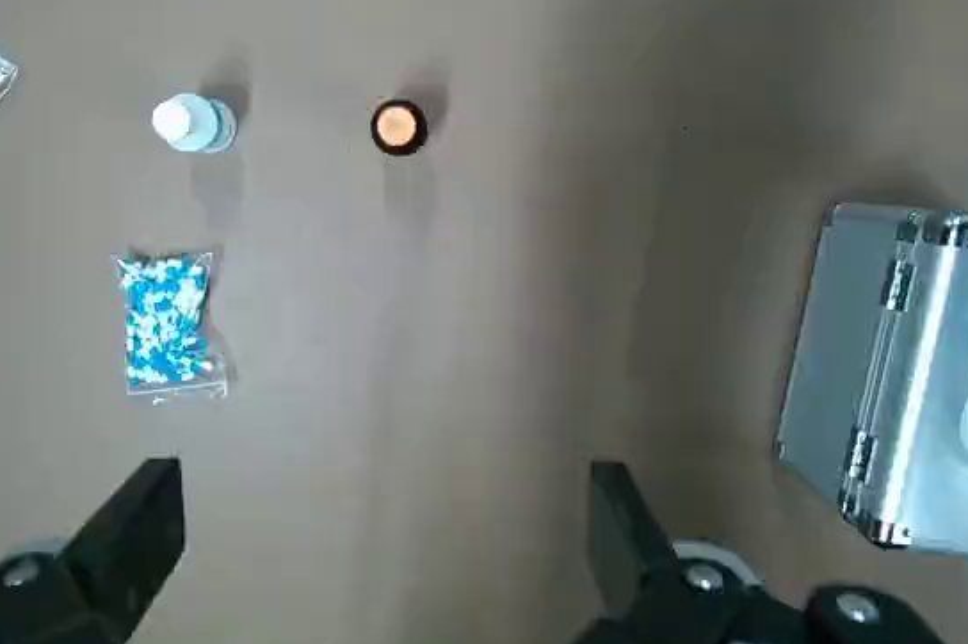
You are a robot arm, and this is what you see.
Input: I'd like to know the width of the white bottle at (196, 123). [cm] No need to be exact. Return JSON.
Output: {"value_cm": 5}
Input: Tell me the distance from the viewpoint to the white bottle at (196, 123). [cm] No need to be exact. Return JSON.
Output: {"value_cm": 53}
